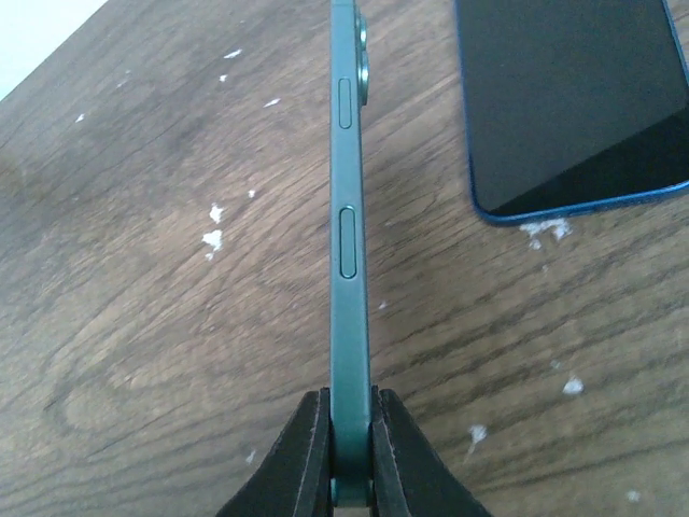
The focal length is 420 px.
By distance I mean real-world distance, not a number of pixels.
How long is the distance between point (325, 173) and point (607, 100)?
4.68 inches

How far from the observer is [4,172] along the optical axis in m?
0.421

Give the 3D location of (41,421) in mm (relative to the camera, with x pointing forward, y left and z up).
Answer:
(252, 186, -96)

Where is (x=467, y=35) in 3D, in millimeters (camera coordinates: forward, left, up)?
(181, -52, 99)

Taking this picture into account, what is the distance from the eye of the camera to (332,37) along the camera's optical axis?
0.389 ft

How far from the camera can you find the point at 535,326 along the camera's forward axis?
0.453 feet

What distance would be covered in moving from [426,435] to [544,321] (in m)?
0.055

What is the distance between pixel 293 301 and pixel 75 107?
34.5 centimetres

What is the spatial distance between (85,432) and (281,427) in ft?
0.437

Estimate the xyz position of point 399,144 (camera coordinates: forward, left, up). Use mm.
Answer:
(190, -23, 53)

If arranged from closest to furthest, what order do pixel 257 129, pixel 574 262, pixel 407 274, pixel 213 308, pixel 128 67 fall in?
pixel 574 262
pixel 407 274
pixel 213 308
pixel 257 129
pixel 128 67

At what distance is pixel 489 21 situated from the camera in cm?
17.8

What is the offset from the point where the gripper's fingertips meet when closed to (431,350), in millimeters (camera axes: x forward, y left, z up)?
(57, -29, 3)

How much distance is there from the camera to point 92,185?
32.0cm

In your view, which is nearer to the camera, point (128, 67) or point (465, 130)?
point (465, 130)

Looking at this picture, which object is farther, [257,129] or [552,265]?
[257,129]

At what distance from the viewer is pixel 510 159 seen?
0.154 meters

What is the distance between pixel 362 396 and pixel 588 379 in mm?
84

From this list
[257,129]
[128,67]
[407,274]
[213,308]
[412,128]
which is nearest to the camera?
[407,274]

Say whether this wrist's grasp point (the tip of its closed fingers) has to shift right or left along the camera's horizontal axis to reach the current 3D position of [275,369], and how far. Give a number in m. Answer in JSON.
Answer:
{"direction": "left", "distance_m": 0.032}

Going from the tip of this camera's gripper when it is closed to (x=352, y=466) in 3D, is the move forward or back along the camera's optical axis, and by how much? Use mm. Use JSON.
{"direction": "back", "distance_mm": 19}

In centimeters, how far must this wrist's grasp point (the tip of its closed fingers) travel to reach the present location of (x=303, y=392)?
8.1

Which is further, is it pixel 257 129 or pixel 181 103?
pixel 181 103

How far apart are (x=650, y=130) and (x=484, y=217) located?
57 mm

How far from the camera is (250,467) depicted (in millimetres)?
172

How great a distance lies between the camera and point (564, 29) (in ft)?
0.523

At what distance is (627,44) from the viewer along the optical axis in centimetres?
14.6
